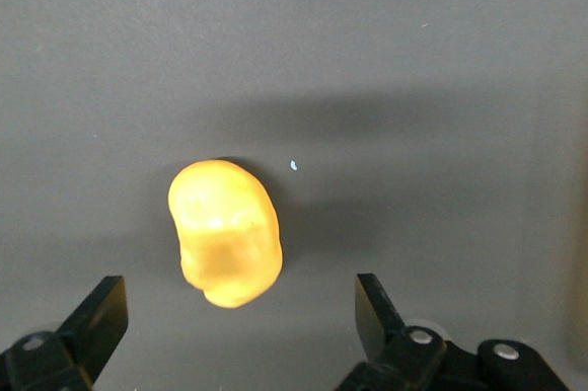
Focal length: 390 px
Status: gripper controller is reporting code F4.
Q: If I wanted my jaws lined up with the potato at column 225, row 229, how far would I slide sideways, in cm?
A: Left 1.3 cm
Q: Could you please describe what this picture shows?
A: The picture shows a lumpy, rounded yellow-orange object on a grey surface, with black gripper fingers at the lower edge.
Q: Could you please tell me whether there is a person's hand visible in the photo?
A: No, there is no person's hand visible in the photo.
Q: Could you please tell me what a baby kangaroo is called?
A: A baby kangaroo is called a joey.
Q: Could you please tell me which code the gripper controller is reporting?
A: The gripper controller is reporting code F4.
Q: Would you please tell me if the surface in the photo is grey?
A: Yes, the surface is grey.
